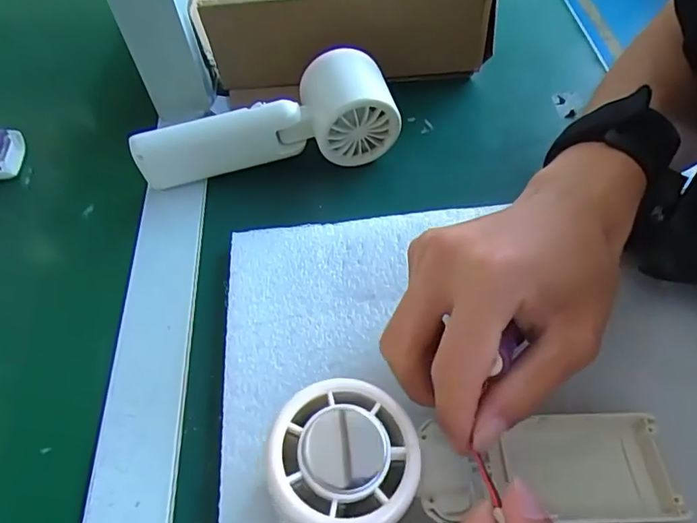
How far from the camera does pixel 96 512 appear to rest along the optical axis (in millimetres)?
238

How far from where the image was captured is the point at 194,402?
267 mm

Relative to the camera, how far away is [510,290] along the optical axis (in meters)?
0.18

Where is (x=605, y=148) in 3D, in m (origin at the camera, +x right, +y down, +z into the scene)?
(0.124, -0.055, 0.252)

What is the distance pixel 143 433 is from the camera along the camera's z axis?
0.26m

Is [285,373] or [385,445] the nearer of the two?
[385,445]

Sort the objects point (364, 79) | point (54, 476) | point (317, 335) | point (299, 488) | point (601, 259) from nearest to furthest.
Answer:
point (299, 488) < point (601, 259) < point (317, 335) < point (364, 79) < point (54, 476)

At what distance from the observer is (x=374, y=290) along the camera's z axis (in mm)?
287

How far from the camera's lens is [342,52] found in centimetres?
33.3

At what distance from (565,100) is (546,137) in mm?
41

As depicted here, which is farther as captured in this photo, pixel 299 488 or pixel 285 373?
pixel 285 373

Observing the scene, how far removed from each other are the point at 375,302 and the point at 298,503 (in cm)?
12.5

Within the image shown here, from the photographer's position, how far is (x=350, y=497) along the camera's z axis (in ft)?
0.58

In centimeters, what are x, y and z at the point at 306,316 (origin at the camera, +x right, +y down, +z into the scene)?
(-2.3, 2.9, 27.9)

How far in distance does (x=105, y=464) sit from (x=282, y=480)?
0.12 meters

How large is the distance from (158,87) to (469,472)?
31.9cm

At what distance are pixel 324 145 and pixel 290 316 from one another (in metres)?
0.12

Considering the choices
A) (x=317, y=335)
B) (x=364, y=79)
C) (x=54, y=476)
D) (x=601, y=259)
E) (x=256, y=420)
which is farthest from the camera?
(x=54, y=476)

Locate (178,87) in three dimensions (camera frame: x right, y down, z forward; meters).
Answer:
(-0.120, -0.123, 0.370)

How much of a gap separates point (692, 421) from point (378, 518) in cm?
16.2

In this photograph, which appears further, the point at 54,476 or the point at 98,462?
the point at 54,476

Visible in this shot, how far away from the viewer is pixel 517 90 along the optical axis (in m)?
0.39

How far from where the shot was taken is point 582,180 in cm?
23.8
